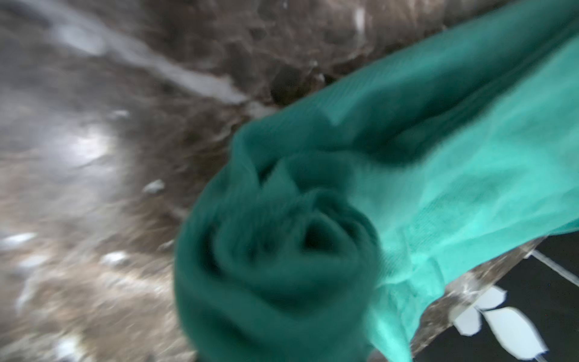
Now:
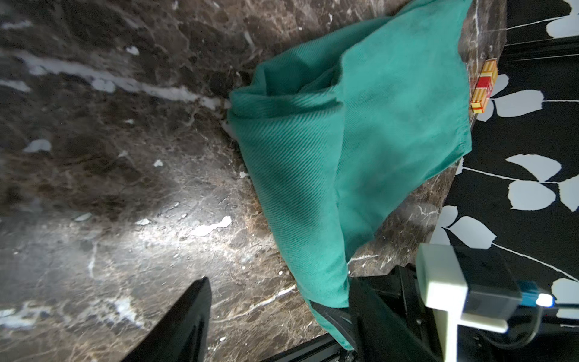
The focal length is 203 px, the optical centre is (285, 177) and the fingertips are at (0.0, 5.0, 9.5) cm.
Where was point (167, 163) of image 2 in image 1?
[172, 186]
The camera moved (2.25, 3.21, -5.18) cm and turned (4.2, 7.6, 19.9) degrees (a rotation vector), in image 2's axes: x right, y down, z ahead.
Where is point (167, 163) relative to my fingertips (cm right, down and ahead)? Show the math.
In image 1: (172, 186)
Lens distortion: small
Corrected for the turn = (172, 186) rotated by (-4.2, -7.6, -19.9) degrees = (146, 249)
Shift in y = 249 - 163 = 86 px
Pixels from centre = 249 - 177 = 72 px
Depth = (focal length · move down - pixels from centre · move ahead) / shift = (203 · 3.21 - 72 · (-5.18)) / 86 = (651.63 - (-372.96)) / 86 = 1024.59 / 86 = 11.9 cm
Right of the camera = (x - centre x) · depth / focal length = (167 - 285) · 11.9 / 203 = -6.9 cm
Down from the camera = (y - centre y) · depth / focal length = (163 - 177) · 11.9 / 203 = -0.8 cm
Offset = (right, down, depth) - fingertips = (-6.9, -0.8, 11.9) - (0.0, 5.0, 9.5) = (-6.9, -5.8, 2.4) cm
Between the fingers? no
